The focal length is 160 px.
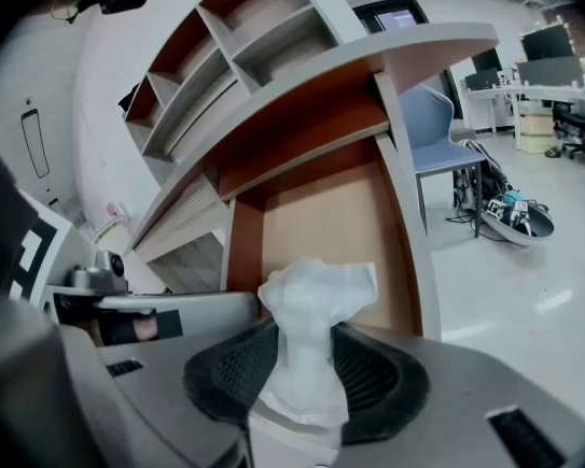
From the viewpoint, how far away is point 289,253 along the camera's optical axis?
20.6 cm

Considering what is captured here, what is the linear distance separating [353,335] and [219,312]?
0.085 metres

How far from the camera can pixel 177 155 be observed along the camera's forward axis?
700mm

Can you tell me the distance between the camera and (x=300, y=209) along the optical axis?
21.9 cm

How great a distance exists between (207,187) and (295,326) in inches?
8.00

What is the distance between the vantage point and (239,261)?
19.2cm

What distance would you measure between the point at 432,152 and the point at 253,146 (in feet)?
3.228

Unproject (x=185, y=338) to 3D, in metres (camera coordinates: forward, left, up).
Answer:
(0.075, 0.063, -0.059)

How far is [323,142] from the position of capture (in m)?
0.134

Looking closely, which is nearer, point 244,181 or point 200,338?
point 200,338

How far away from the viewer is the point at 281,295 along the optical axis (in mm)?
95

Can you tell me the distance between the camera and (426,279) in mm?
79

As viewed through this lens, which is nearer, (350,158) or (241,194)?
(350,158)

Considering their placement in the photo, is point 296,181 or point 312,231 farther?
point 296,181

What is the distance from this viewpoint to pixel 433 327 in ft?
0.221

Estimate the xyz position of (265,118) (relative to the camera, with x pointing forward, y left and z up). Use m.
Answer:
(0.127, 0.025, 0.102)

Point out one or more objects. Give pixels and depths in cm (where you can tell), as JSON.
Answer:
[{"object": "wad", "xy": [318, 293], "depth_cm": 9.1}, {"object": "drawer", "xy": [332, 221], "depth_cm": 18.7}, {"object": "desk", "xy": [391, 60]}, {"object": "chair", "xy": [434, 121], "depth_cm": 65.2}]

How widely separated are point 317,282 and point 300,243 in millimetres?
108
